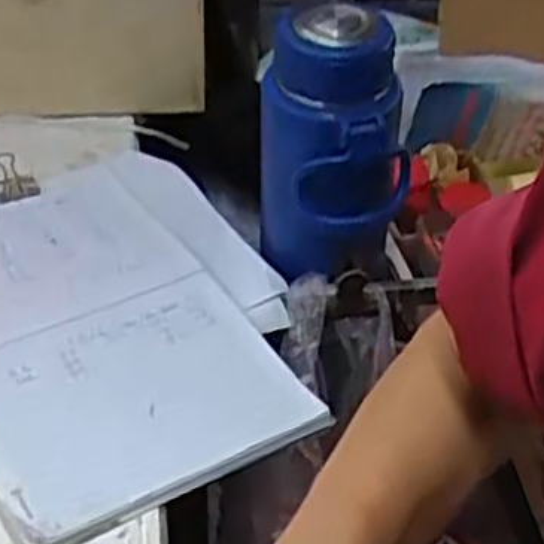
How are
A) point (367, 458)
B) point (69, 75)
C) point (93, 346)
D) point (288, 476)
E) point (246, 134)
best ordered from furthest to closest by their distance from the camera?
point (246, 134)
point (69, 75)
point (288, 476)
point (93, 346)
point (367, 458)

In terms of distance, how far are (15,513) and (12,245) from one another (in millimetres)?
243

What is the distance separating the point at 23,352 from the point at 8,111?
0.299m

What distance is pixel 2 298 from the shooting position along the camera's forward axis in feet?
2.176

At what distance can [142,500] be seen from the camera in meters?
0.549

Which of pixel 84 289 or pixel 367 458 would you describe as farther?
pixel 84 289

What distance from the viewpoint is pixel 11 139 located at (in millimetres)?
816

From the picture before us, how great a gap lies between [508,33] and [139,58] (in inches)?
13.92

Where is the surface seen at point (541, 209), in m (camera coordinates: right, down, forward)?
(0.102, -0.024, 0.360)

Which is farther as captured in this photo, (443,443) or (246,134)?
(246,134)

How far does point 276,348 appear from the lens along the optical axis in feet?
2.275

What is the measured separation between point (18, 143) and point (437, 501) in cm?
54.0

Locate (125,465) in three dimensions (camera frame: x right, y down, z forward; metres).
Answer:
(-0.085, 0.113, 0.563)

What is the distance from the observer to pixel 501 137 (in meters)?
0.865

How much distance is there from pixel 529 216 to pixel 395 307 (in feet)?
1.197

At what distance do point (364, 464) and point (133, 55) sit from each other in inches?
22.64

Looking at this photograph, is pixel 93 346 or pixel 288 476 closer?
pixel 93 346

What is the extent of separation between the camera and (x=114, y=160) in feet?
2.665

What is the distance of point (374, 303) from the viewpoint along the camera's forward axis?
717 millimetres

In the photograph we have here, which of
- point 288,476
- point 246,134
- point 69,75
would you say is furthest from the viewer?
point 246,134

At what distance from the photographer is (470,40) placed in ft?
2.932

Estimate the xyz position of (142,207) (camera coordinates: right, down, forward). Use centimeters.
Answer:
(-10.2, -5.0, 75.9)

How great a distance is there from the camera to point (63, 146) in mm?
826
